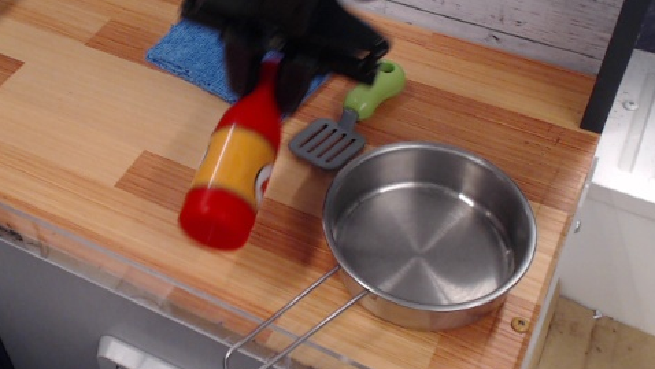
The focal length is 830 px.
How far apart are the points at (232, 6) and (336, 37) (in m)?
0.051
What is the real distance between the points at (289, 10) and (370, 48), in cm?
4.2
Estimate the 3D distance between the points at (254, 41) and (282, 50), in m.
0.015
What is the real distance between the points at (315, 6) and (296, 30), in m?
0.014
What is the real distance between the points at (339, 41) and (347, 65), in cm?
1.9
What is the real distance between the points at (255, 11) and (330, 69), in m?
0.050
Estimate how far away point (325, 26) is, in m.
0.390
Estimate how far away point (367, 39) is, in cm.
38.8
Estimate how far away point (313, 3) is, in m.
0.370
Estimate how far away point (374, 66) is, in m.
0.403
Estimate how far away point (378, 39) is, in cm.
38.9
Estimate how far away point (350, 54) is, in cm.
40.6
